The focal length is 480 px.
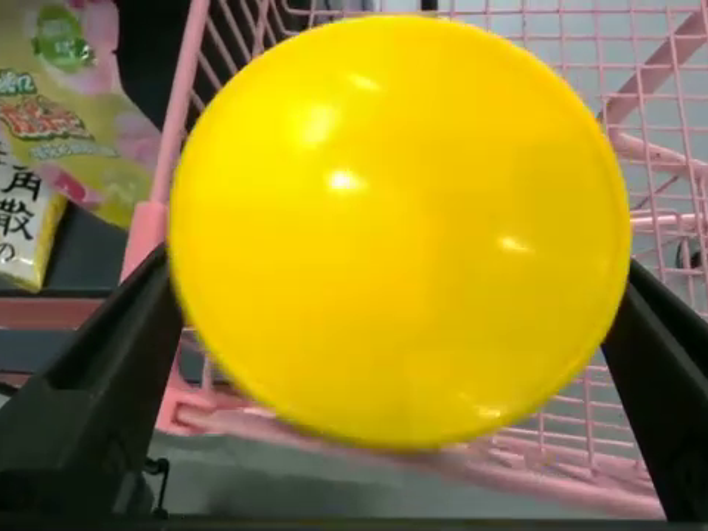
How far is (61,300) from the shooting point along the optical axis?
417 millimetres

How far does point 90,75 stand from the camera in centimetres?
26.2

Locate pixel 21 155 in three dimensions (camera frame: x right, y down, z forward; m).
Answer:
(-0.245, -0.081, 0.349)

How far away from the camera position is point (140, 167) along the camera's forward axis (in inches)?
12.93

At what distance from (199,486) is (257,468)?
0.374 feet

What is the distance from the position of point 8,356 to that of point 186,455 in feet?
1.188

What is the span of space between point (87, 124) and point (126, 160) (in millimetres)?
34

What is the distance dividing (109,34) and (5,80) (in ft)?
0.302

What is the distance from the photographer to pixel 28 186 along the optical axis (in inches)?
16.84

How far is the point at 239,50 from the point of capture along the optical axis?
0.273m

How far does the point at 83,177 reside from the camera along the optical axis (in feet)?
1.162

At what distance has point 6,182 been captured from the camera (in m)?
0.430

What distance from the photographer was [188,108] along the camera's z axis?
210 mm

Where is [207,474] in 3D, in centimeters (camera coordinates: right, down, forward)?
(-28.0, 39.7, 90.9)

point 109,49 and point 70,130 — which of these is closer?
point 109,49

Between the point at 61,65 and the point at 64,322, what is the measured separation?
26.9 cm

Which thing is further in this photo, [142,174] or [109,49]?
[142,174]

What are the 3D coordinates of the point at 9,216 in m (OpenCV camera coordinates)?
(-0.307, -0.044, 0.422)

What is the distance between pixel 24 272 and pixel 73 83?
22.4cm

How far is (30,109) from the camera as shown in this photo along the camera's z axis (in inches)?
11.91
